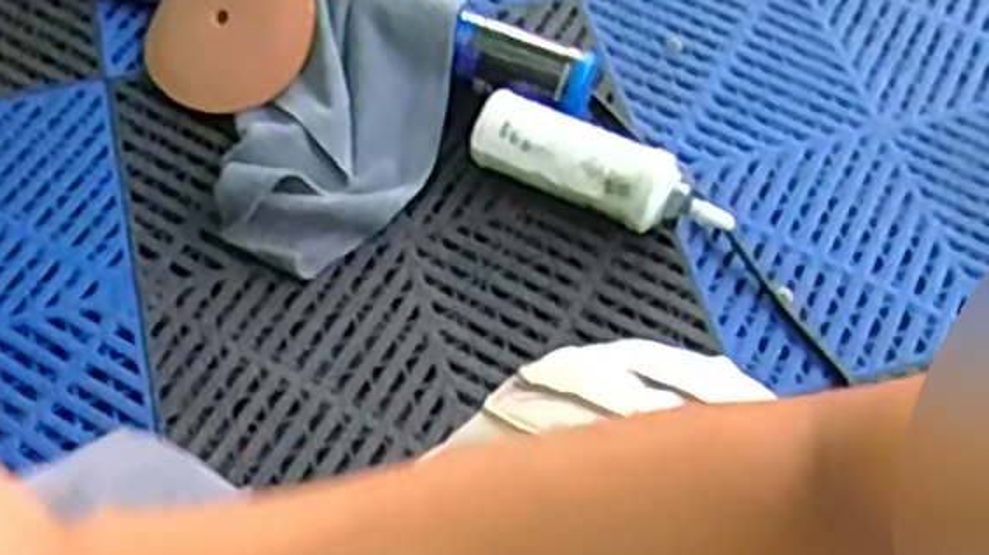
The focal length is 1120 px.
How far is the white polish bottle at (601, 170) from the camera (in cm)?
85.2
